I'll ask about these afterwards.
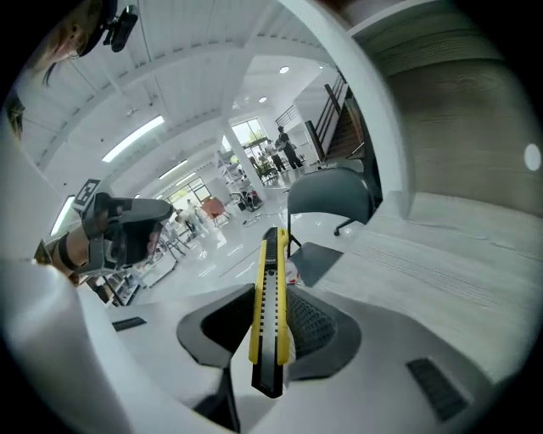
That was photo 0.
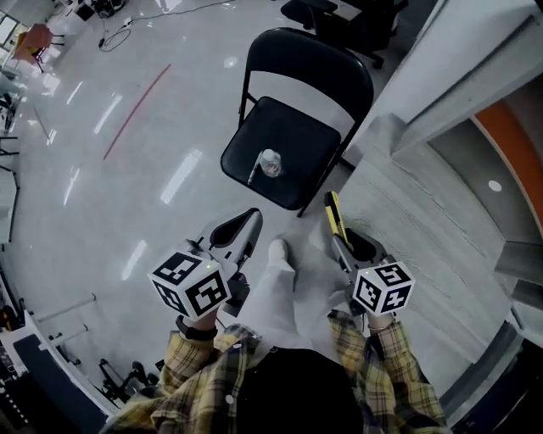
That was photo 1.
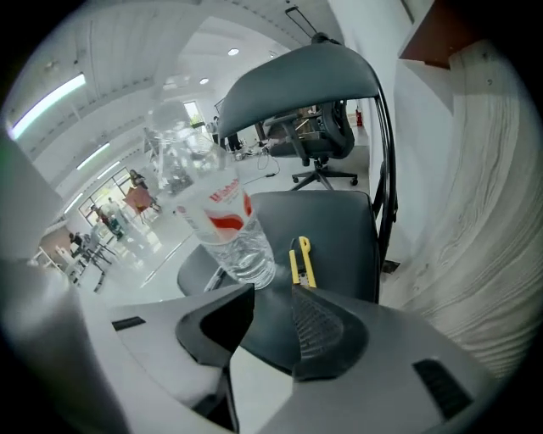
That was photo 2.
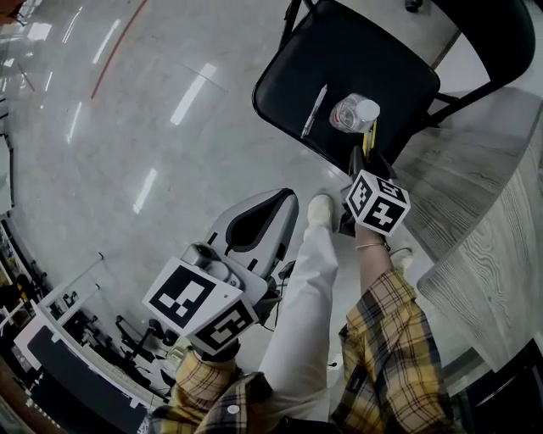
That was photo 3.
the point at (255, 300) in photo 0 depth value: 0.10m.
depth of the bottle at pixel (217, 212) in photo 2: 0.10m.
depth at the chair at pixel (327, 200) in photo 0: 0.49m.
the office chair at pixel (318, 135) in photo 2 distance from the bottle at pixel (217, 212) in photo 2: 0.90m.
